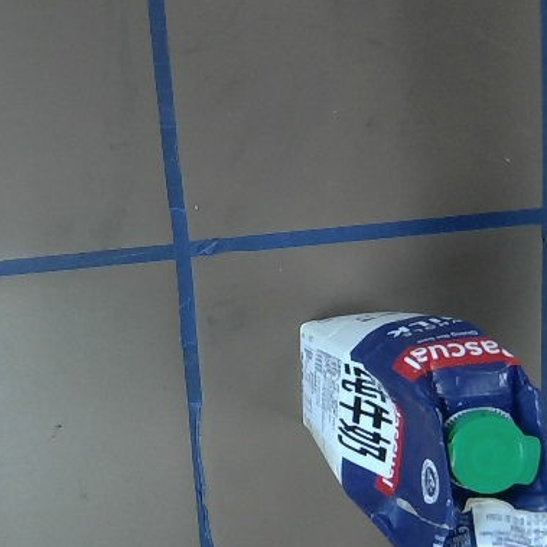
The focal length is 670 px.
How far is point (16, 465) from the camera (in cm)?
45.7
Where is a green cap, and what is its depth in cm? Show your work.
Position in the image: (494, 458)
Edges: (449, 453), (540, 447)
Span in pixels = √((540 - 449)² + (453 - 447)²) = 91 px
True span ≈ 3.5 cm
Distance = focal length × true span / span in pixels = 670 × 3.5 / 91 = 25.8 cm
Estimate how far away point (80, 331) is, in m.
0.44
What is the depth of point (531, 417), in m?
0.26
